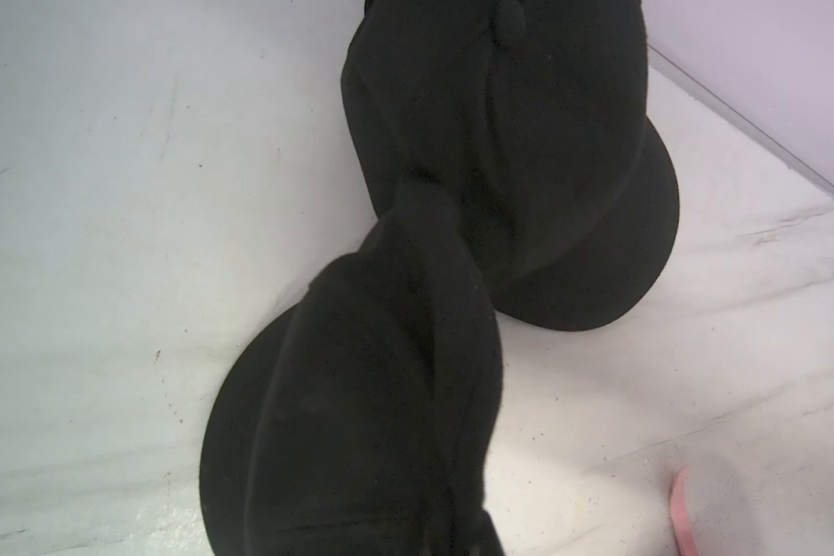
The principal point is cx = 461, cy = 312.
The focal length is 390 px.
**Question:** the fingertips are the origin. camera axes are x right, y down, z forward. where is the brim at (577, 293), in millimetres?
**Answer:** (91, -64, 197)

